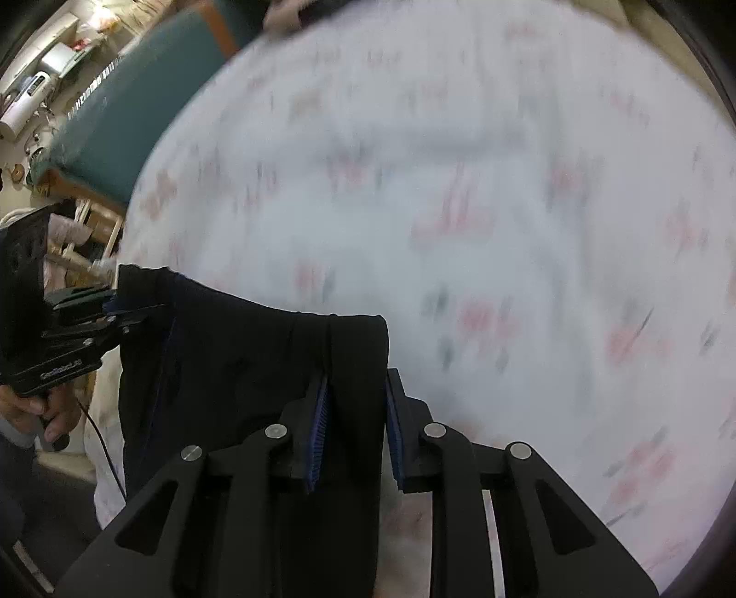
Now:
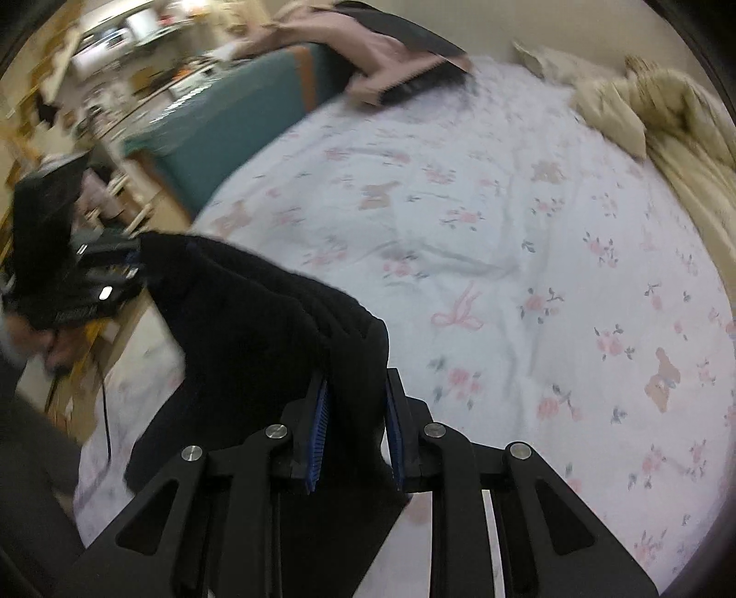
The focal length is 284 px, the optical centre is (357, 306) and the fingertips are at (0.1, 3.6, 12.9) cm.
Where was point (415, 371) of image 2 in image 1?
[404, 319]
